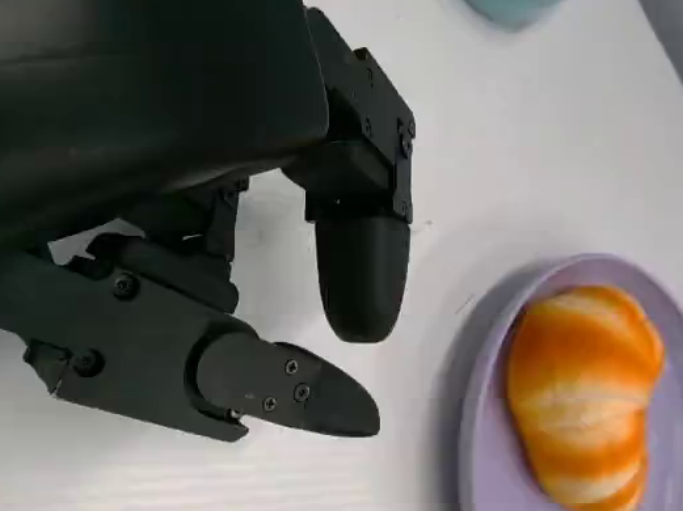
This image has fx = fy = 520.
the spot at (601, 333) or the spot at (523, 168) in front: The spot at (601, 333).
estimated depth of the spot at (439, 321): 23.2 centimeters.
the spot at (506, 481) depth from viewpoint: 22.9 centimeters.
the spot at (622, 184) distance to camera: 32.2 centimeters.
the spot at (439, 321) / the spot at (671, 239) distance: 21.1 centimeters.
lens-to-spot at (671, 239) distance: 34.2 centimeters.
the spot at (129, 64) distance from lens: 6.3 centimeters.
